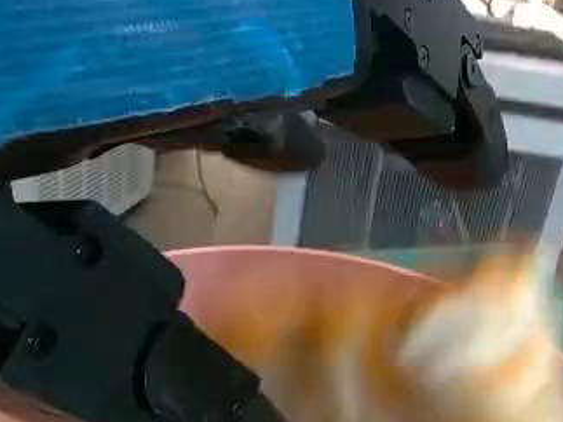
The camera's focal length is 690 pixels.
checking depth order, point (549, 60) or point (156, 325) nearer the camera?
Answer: Point (156, 325).
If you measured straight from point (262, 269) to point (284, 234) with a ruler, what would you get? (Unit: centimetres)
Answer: Approximately 103.7 cm.
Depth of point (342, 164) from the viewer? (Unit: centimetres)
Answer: Approximately 125.5 cm.
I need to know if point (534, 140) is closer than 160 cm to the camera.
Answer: Yes.
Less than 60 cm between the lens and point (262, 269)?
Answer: Yes.
